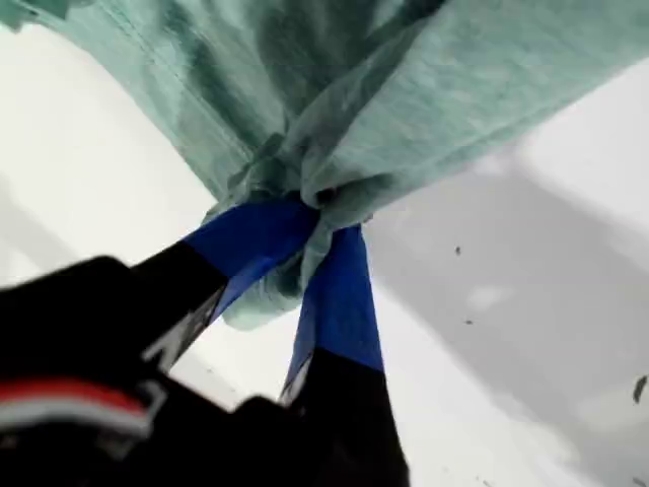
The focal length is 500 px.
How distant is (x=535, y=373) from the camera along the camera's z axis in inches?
6.42

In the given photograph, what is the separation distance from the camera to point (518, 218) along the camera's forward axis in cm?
12.9

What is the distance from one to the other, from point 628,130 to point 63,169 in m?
0.183

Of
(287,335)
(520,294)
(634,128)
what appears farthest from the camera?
(287,335)

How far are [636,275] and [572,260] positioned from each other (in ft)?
0.050

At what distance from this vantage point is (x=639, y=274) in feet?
0.415

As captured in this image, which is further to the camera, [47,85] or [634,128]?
[47,85]

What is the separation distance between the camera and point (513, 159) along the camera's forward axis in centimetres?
12.0

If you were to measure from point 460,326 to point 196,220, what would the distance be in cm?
10.0

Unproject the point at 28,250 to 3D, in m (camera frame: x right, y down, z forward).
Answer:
(-0.139, 0.003, 0.238)

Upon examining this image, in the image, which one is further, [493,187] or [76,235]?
[76,235]

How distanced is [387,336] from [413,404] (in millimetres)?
41

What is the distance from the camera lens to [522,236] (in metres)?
0.131

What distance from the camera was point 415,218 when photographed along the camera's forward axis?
0.140 metres

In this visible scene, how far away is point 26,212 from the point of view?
0.220 metres

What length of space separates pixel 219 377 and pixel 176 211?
0.326 ft

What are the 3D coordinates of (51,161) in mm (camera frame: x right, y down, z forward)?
(-102, -31, 190)

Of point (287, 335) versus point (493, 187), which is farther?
point (287, 335)

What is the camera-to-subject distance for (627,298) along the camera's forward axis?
132 mm

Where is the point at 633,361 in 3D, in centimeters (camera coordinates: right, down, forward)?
(9.0, 3.4, 14.5)

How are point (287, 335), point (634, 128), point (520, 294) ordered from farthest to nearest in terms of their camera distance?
point (287, 335) > point (520, 294) > point (634, 128)

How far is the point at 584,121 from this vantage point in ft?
0.355

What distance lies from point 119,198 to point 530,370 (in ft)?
0.518
